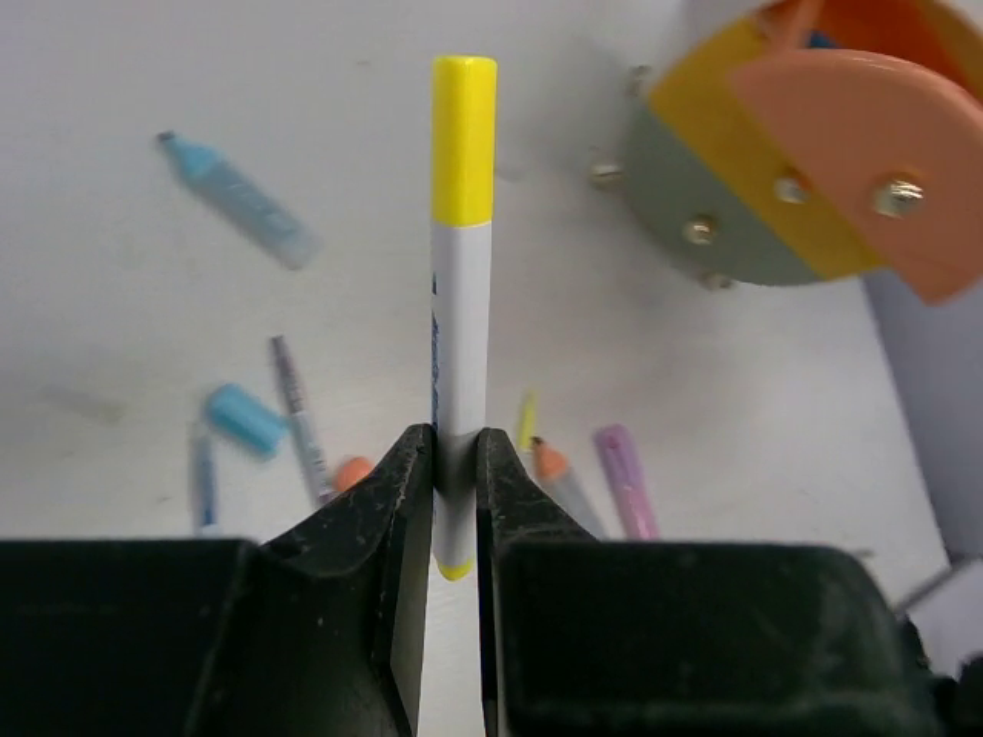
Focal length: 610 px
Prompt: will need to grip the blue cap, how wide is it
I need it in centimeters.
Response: ~2.3 cm

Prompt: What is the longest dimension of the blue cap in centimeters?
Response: ~4.2 cm

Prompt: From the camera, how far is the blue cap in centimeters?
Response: ~30.9 cm

